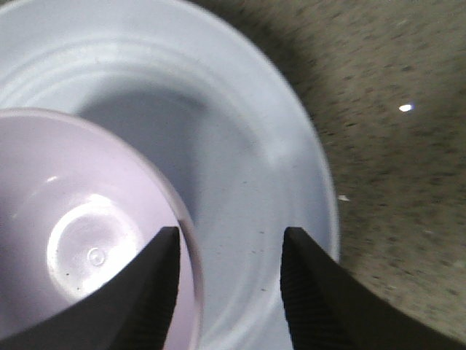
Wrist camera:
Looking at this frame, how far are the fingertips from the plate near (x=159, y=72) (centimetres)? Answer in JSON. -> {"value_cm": 9.8}
